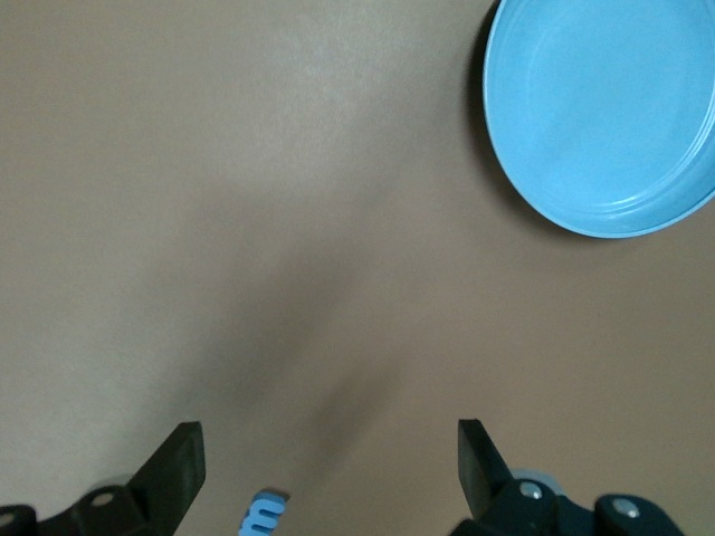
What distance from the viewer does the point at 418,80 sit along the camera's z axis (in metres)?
0.273

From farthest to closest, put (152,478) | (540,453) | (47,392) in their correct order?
(540,453) → (47,392) → (152,478)

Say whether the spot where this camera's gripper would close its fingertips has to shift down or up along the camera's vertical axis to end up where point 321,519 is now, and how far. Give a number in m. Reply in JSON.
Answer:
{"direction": "down", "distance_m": 0.134}

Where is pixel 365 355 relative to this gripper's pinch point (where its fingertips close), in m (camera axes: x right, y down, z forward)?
(0.015, 0.001, 0.144)

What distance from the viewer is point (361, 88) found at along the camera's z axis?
27.0cm

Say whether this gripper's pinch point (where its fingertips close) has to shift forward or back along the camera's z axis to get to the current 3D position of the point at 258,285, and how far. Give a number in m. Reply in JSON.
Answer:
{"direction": "forward", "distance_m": 0.124}

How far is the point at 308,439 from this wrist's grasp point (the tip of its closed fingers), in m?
0.168

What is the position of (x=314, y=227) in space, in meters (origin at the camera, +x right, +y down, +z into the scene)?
(-0.030, -0.028, 0.285)

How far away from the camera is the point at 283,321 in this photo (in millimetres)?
295

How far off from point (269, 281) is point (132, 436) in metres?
0.147

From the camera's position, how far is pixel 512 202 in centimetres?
29.7

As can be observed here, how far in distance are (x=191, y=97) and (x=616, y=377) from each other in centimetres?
36.7

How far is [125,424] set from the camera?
29.7 cm

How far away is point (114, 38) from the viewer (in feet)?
0.812

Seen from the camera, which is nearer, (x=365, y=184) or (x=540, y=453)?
(x=365, y=184)

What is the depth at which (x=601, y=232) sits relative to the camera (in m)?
0.285

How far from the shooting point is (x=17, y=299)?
0.272 meters

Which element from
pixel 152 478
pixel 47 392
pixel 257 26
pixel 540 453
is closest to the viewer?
pixel 152 478

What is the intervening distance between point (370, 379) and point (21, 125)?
270 mm

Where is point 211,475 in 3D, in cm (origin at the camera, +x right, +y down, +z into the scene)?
(-10.8, 15.0, 31.3)

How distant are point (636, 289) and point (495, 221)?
128 millimetres

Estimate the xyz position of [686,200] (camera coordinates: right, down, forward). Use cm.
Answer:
(22.3, -4.7, 29.2)

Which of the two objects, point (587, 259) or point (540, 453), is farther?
point (540, 453)

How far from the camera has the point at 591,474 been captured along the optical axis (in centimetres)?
35.6

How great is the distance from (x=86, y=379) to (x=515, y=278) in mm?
303

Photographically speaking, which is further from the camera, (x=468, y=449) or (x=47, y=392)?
(x=47, y=392)

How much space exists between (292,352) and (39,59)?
0.231 m
